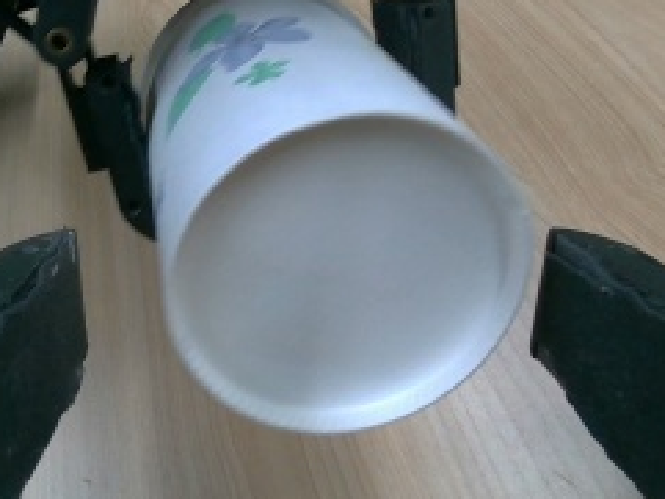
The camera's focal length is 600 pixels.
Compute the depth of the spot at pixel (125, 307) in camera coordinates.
Roughly 241 millimeters.

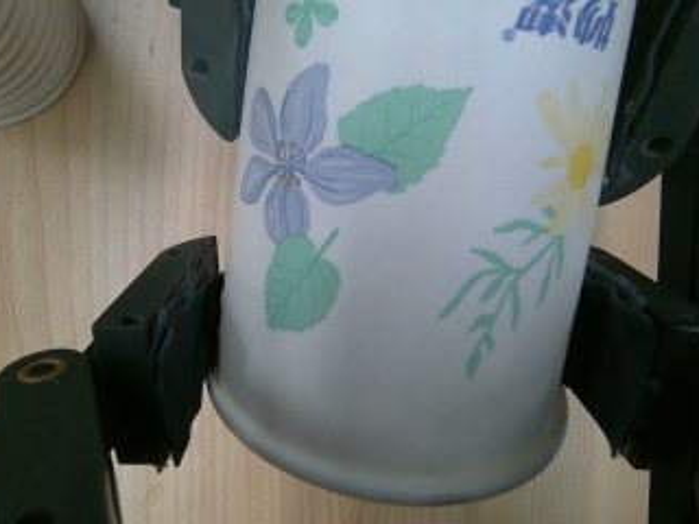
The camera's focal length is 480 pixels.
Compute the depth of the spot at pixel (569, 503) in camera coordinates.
Roughly 198 millimeters.

